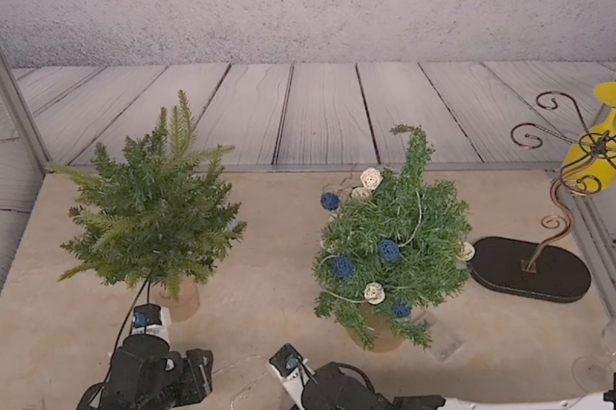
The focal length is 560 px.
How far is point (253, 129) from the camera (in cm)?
119.9
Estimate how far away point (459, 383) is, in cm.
92.8
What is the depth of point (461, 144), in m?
1.236
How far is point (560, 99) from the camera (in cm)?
89.0
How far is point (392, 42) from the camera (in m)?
1.050
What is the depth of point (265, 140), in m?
1.222
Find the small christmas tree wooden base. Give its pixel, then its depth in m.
(374, 327), 0.835 m
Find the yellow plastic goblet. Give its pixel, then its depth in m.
(592, 162), 0.840 m
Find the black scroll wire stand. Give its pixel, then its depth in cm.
(599, 155), 82.2 cm
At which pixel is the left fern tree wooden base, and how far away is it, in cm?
(159, 210), 72.2 cm
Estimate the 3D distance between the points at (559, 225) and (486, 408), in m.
0.498
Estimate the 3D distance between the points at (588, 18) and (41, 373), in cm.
113.9
